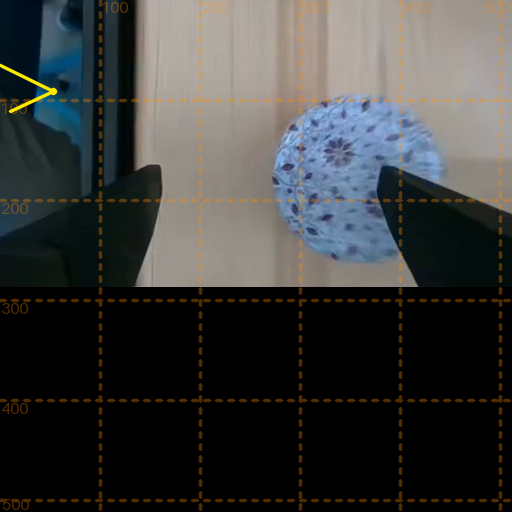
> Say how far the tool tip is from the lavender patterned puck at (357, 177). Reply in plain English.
Roughly 1.2 in.
